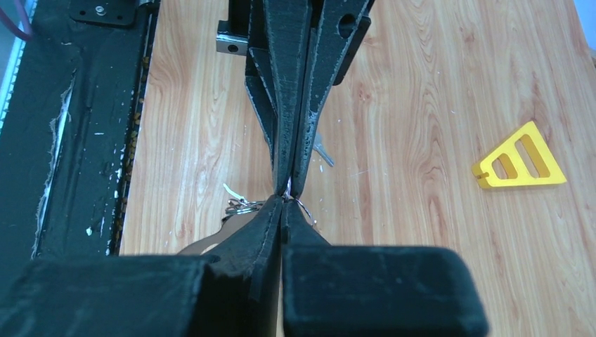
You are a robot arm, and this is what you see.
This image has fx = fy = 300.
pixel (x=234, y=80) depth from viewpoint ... 37.8 cm
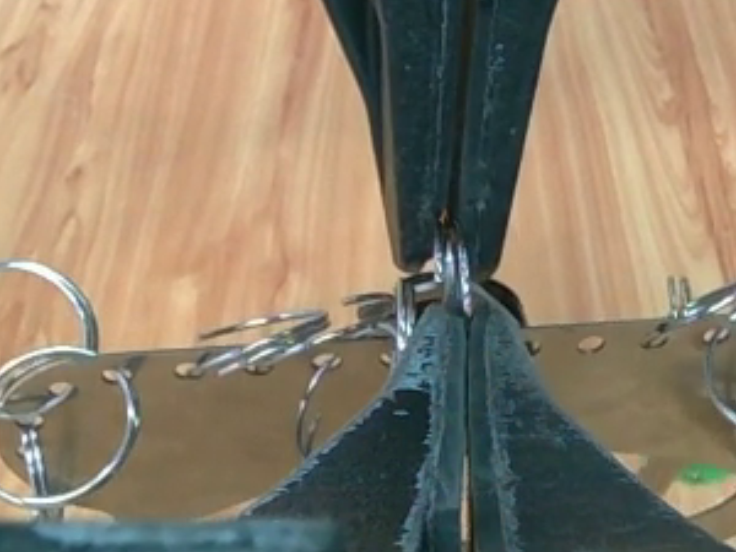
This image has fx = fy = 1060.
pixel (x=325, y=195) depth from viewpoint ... 48.7 cm
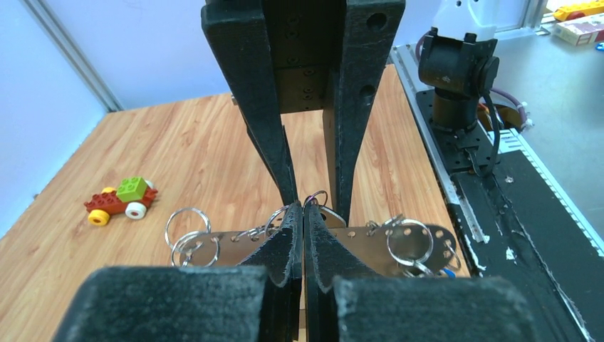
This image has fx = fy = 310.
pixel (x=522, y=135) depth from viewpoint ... 44.3 cm
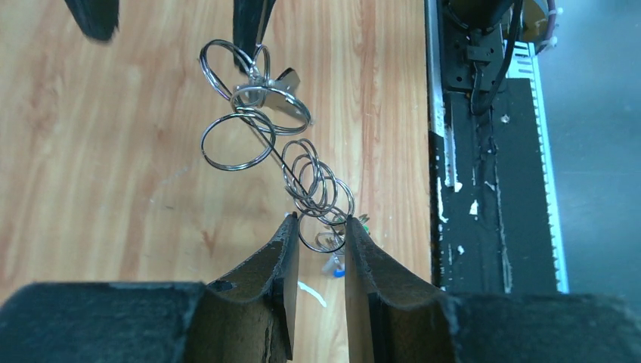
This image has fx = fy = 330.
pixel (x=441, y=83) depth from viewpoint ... 35.3 cm
